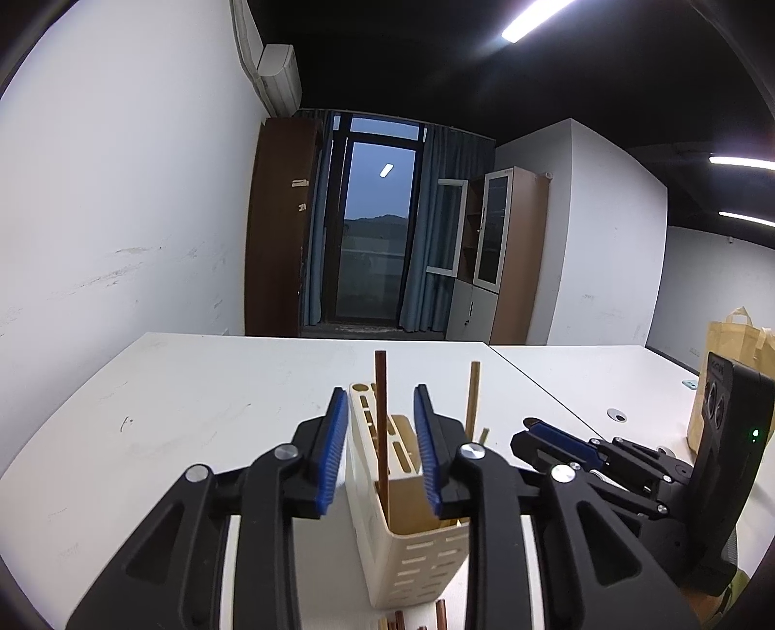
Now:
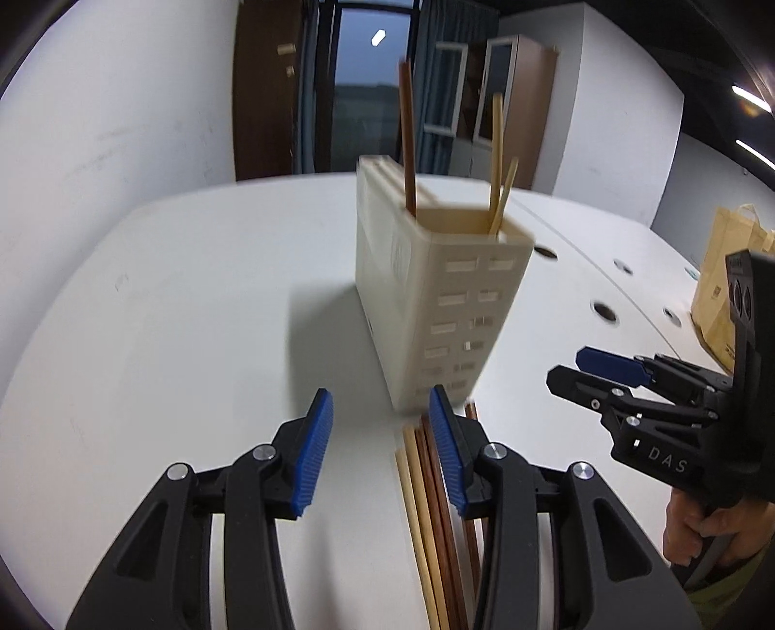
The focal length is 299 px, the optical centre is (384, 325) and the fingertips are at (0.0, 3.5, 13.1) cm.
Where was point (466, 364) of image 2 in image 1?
[431, 586]
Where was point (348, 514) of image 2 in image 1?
out of view
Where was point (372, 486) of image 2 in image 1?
out of view
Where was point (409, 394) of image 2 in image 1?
[382, 601]
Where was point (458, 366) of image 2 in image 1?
[425, 586]
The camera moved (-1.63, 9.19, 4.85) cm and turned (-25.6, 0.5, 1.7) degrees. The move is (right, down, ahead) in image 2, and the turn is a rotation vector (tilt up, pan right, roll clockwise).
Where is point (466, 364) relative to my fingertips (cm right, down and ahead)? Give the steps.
In image 1: (431, 586)
Lens distortion: too large to triangulate
Estimated depth ≈ 20.7 cm
Right of the camera ≈ 5.9 cm
Down from the camera ≈ 2.8 cm
From the fingertips = (right, down, depth) - fingertips = (5.9, 2.8, 20.7) - (0.0, 3.5, 13.1) = (5.9, -0.7, 7.6) cm
Between the fingers? no
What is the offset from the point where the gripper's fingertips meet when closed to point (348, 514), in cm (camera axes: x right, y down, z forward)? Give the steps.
In image 1: out of view, so can't triangulate
Estimated depth ≈ 17.5 cm
Right of the camera ≈ -2.4 cm
Down from the camera ≈ 13.0 cm
From the fingertips = (right, down, depth) - fingertips = (-2.4, 13.0, 17.5) - (0.0, 3.5, 13.1) = (-2.4, 9.5, 4.4) cm
Between the fingers? no
